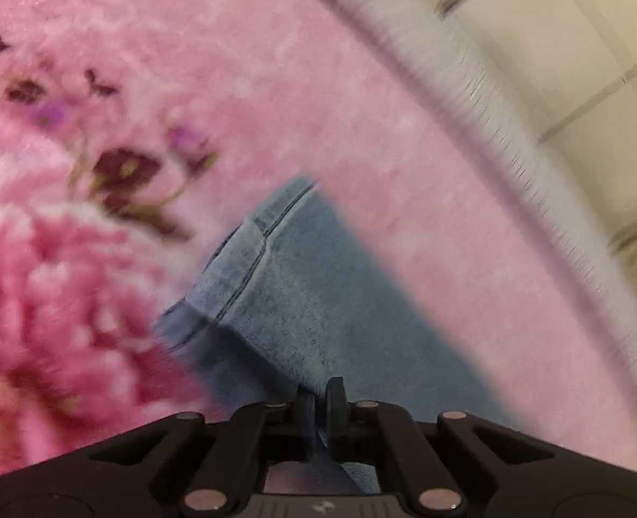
how far the point at x=367, y=177 from the point at x=99, y=29
Give it in cm. Roughly is fine. Number only.
28
Tell me the distance from the viewpoint to the point at x=350, y=42. Give it in cm. Roughly is fine. Number only.
59
Where along the depth axis is the point at x=99, y=29, counting from the camera (cm)? Roughly is fine. Number only.
25
Please compare the point at x=428, y=504 and the point at x=367, y=177 and say which is nearer to the camera.
point at x=428, y=504
How much distance separates the camera from the point at x=629, y=402 (cm)? Roughly is fine. Number only.
81
Farther one, the point at x=427, y=285 or the point at x=107, y=389?
point at x=427, y=285
